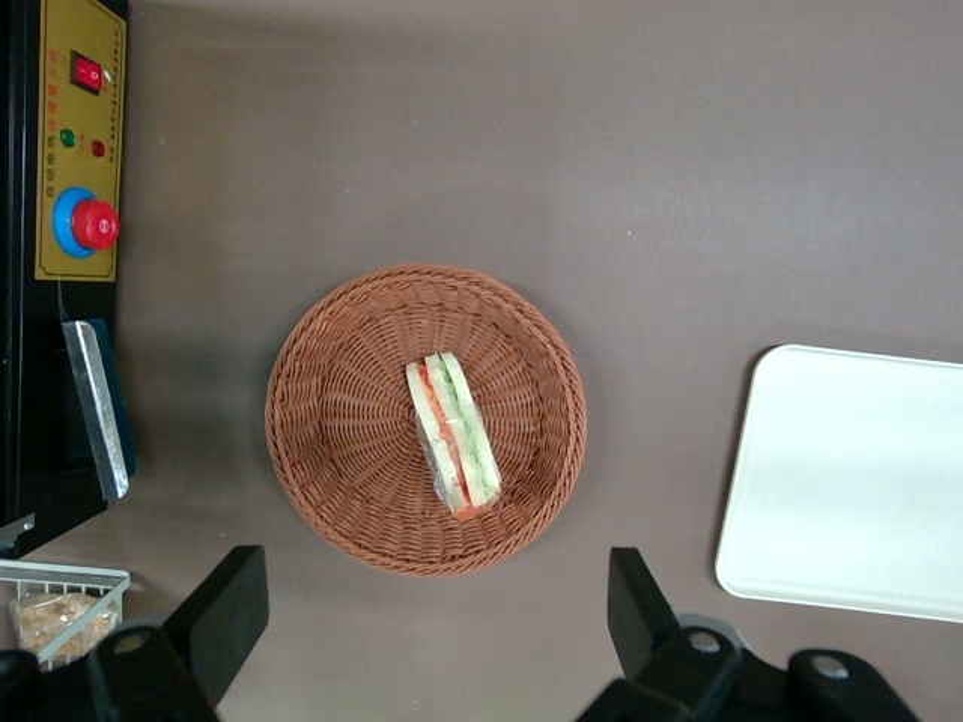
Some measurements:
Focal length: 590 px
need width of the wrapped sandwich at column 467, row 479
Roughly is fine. about 54mm
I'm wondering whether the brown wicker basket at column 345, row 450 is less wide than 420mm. yes
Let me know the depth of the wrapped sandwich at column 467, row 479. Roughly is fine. about 470mm
